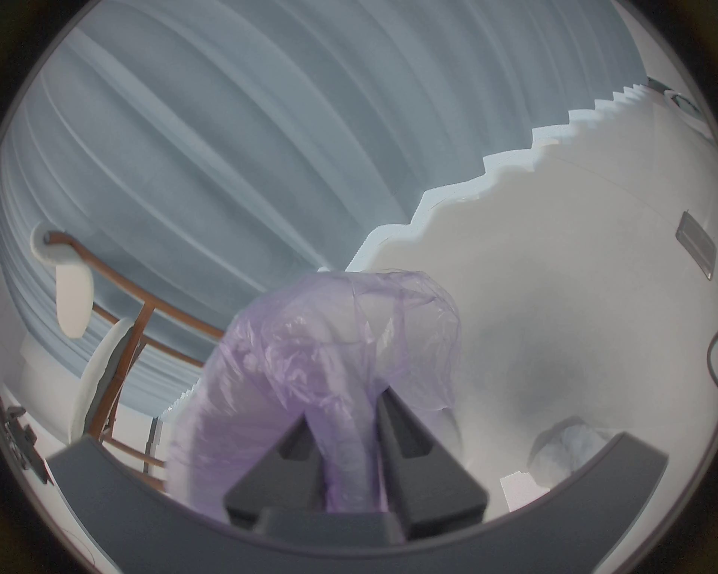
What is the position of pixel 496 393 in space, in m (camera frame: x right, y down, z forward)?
(0.177, 0.136, 0.195)

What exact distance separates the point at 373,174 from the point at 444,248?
0.214 meters

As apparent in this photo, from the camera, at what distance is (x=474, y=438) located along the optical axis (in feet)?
0.591

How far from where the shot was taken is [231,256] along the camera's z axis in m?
0.430

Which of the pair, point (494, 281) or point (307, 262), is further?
point (307, 262)

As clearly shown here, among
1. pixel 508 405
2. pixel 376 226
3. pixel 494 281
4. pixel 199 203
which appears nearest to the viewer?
pixel 508 405

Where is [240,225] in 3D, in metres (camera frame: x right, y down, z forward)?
(-0.293, -0.155, 0.425)

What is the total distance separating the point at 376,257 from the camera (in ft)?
1.637

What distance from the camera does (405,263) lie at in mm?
421

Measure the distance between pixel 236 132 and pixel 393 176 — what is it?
1.094ft

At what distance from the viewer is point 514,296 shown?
0.240 m

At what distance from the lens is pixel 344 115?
0.286 meters

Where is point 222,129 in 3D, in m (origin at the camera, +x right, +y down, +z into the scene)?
(-0.249, -0.291, 0.246)

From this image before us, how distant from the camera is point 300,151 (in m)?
0.354

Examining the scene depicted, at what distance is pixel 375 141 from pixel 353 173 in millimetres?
85

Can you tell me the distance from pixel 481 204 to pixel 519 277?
7.79 inches

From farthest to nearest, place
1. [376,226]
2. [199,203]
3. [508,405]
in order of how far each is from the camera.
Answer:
[376,226]
[199,203]
[508,405]

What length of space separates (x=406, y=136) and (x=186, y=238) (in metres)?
0.567

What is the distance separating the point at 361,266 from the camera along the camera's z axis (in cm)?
52.0

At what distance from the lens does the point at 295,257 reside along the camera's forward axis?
0.538 metres

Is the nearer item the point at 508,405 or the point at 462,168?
the point at 508,405

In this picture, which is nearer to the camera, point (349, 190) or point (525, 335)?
point (525, 335)

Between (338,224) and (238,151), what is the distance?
27.5 centimetres
